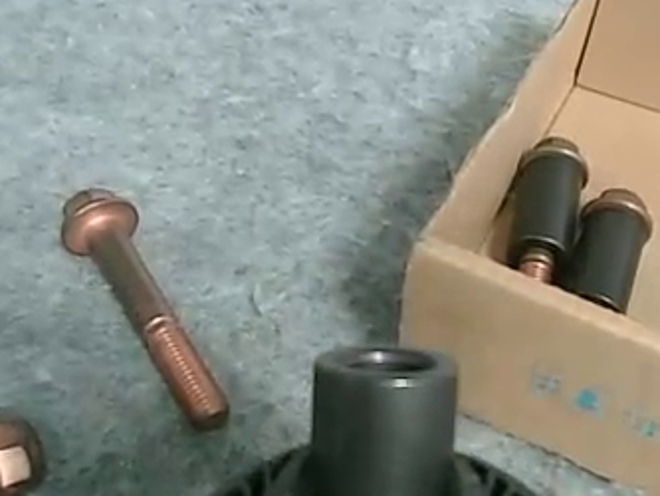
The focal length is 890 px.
Q: How far is the spot at pixel (496, 153) from where the picture was taken? Report lengths in cm. Don't use digits.
A: Twenty-three centimetres
Q: For this image, determine the depth of the spot at pixel (175, 483). Report lengths in cm. Don't use digits.
A: Twenty centimetres
Q: Of the two, the spot at pixel (185, 46) and the black sleeve seen at (383, 423), which one is farther back?
A: The spot at pixel (185, 46)
Q: Looking at this photo, what's the depth of the spot at pixel (100, 30)? Report lengths in cm. Don't use digits.
A: Thirty-two centimetres
Q: How much distance separates the camera from the spot at pixel (320, 127)? Report lengths in cm. Don't use digits.
A: Twenty-nine centimetres
Q: Check whether the distance from the camera to the spot at pixel (536, 372) is below 10 centimetres. Return a boolean.
A: False
Q: Could you work out the distance between the black sleeve seen at (383, 423) and the spot at pixel (496, 153)? Report lengths in cm. Don't use digits.
A: Thirteen centimetres
